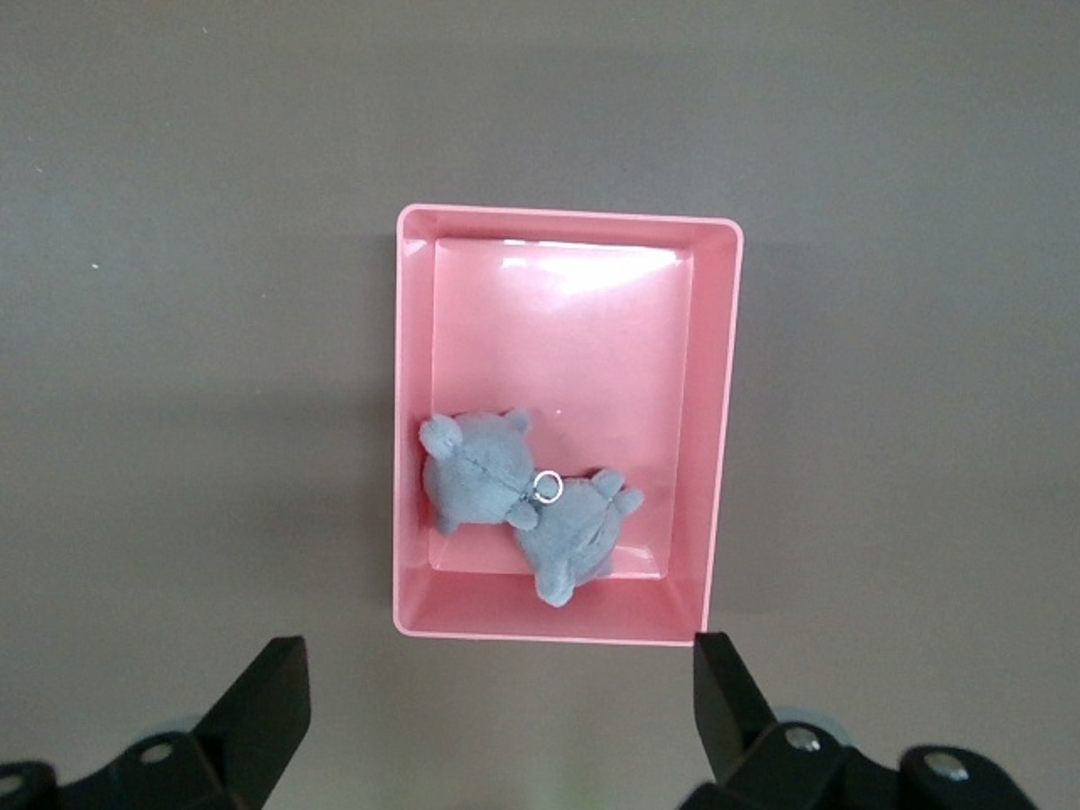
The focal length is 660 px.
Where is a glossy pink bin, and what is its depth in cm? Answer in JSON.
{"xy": [712, 424], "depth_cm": 50.1}
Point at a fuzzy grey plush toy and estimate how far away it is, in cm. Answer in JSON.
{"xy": [520, 508], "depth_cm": 52.5}
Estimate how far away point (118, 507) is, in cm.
58.3
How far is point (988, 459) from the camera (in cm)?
57.9
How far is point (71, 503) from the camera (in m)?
0.582
